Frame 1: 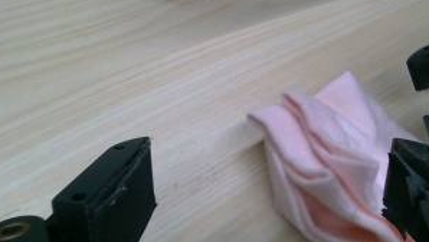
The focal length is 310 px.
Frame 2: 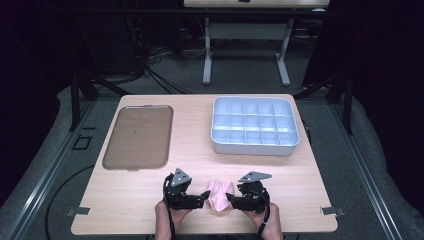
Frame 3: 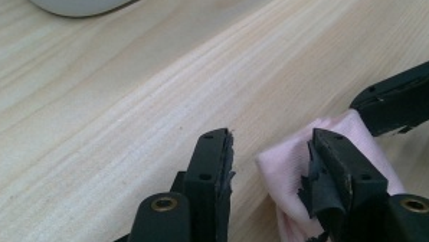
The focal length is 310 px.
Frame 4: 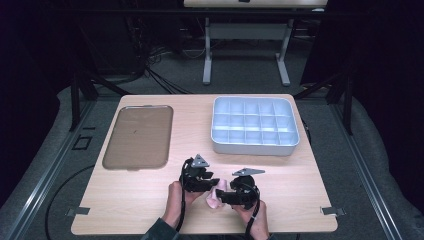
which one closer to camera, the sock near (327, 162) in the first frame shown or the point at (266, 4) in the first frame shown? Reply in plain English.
From the camera's viewpoint, the closer of the sock near (327, 162) in the first frame shown and the point at (266, 4) in the first frame shown is the sock near (327, 162) in the first frame shown.
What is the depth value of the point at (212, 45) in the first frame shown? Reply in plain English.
Judging by eye, the point at (212, 45) in the first frame shown is 20.7 cm from the camera.
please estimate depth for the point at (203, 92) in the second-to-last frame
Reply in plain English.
From where the picture was taken, the point at (203, 92) in the second-to-last frame is about 15.3 cm away.
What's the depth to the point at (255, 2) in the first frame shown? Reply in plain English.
From the lens, the point at (255, 2) in the first frame shown is about 24.1 cm away.
